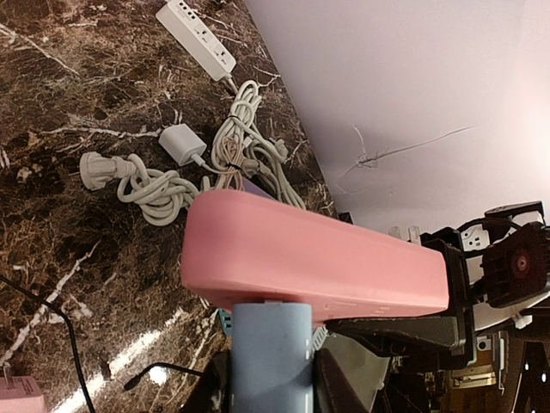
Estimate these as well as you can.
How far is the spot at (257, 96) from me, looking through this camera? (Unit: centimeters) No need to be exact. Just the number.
45

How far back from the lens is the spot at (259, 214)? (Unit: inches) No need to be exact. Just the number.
4

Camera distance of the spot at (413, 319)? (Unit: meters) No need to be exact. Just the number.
0.14

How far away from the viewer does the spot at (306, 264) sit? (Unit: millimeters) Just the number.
94

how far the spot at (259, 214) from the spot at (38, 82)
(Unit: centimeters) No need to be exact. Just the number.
29

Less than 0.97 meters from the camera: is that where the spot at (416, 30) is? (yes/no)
yes

